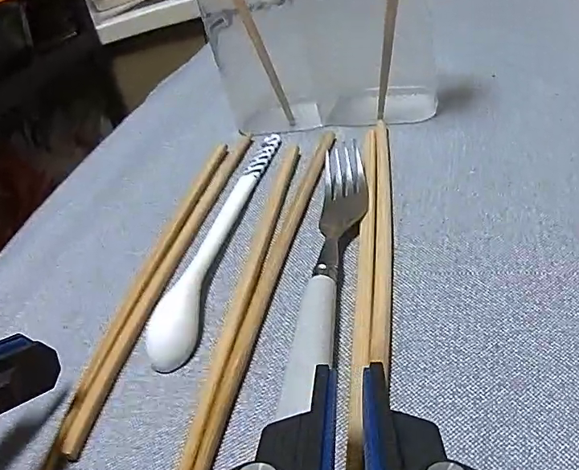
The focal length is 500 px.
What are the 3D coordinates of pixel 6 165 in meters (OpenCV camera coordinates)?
(-0.489, -0.122, 0.743)

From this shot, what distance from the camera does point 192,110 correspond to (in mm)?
425

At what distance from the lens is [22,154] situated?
796mm

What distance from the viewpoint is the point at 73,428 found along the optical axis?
0.165 m

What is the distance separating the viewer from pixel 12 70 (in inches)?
28.77

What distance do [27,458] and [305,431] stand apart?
0.458 ft

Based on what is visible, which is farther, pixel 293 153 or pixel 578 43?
pixel 578 43

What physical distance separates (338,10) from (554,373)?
0.238m

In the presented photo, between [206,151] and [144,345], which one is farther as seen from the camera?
[206,151]

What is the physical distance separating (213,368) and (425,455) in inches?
4.17

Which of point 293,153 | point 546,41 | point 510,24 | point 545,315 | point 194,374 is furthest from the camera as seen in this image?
point 510,24

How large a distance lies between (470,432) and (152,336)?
124mm

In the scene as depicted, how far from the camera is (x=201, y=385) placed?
0.576 ft

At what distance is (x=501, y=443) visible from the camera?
0.126 meters

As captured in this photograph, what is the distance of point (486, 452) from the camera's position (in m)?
0.125

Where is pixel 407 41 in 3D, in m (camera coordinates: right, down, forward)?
(0.070, -0.120, 0.282)

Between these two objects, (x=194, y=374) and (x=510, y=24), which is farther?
(x=510, y=24)

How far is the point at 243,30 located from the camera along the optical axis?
1.001 ft

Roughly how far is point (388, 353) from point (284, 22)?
0.222 m

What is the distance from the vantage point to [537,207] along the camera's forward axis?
0.206m

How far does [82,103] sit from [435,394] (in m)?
0.957

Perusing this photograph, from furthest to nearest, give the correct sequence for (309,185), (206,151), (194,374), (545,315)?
(206,151)
(309,185)
(194,374)
(545,315)

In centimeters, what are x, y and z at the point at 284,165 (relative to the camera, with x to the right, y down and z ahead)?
(-0.3, -4.0, 28.5)
